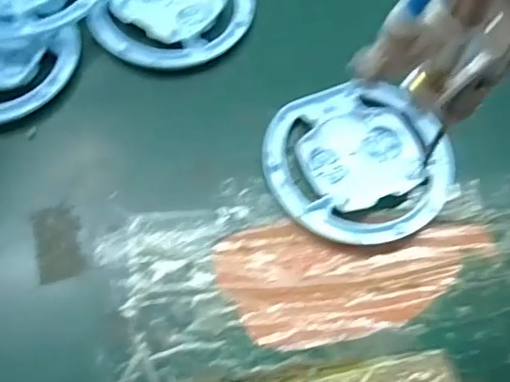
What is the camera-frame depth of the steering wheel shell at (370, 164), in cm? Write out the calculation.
Edge pixels: (261, 164), (454, 164)
Actual size across the view ≈ 11.3 cm
Apparent size = 454 - 261 = 193 px
Focal length ≈ 560 px
Distance = focal length · actual size / apparent size = 560 · 11.3 / 193 = 32.8 cm
